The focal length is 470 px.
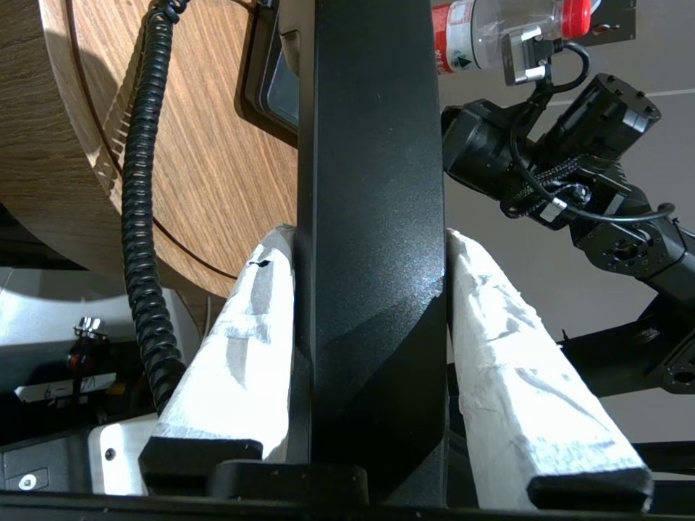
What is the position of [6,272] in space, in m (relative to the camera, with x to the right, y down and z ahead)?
(-0.385, 0.013, 0.511)

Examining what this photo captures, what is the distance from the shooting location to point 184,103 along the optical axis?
32.6 cm

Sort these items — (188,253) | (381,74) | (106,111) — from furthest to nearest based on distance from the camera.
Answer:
(188,253), (106,111), (381,74)

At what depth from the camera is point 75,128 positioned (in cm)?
25.0

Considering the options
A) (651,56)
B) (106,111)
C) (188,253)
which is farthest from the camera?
(651,56)

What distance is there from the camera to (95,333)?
615 mm

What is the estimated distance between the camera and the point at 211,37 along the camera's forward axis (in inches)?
13.18

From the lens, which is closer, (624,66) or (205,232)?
(205,232)

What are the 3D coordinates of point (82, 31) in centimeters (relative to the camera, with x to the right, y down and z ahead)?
(-14.7, -12.7, 25.5)

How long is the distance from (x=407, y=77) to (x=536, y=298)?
911 mm

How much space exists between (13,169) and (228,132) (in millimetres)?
148

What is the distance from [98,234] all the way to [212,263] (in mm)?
87

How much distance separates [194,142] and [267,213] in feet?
0.32

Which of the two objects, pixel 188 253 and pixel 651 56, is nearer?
pixel 188 253

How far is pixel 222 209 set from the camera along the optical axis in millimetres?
369

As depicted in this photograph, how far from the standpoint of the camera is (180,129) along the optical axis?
32.6 cm

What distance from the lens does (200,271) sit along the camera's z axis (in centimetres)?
34.9

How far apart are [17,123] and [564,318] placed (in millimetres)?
898

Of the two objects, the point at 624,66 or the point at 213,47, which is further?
the point at 624,66

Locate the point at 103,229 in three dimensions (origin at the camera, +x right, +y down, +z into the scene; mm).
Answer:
(-157, -20, 295)

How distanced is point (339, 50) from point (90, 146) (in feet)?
0.67

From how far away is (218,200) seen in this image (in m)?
0.36

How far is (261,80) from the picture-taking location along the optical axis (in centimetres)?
34.5
